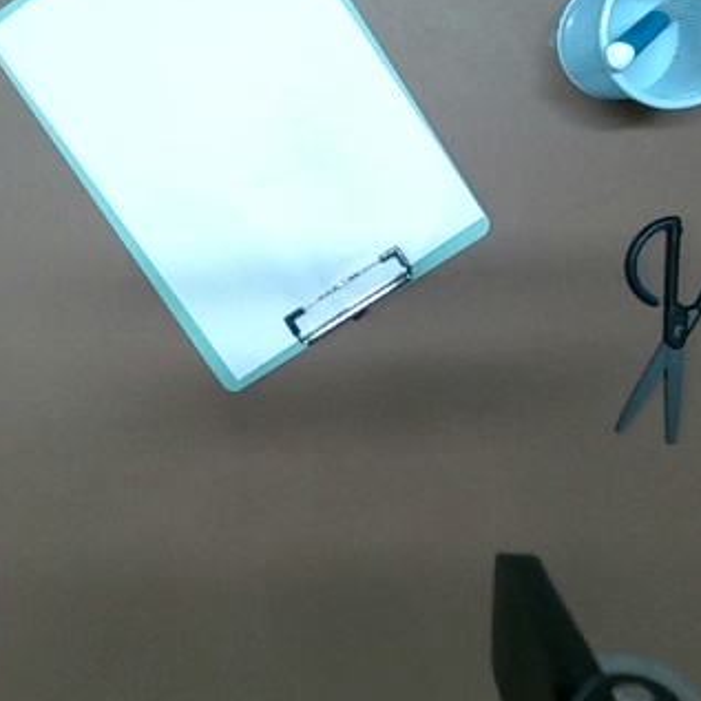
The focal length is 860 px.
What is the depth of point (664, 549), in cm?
63.2
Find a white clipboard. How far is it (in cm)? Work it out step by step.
Pixel: (200, 65)
Edge pixels: (102, 210), (371, 31)
Span in pixels = √((371 - 102)² + (210 - 31)²) = 323 px
Real span ≈ 22.2 cm
Depth = focal length · real span / span in pixels = 860 · 22.2 / 323 = 59.1 cm
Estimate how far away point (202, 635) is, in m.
0.66
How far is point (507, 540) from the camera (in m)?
0.64
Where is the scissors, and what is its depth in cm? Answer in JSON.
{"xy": [682, 315], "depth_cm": 59.9}
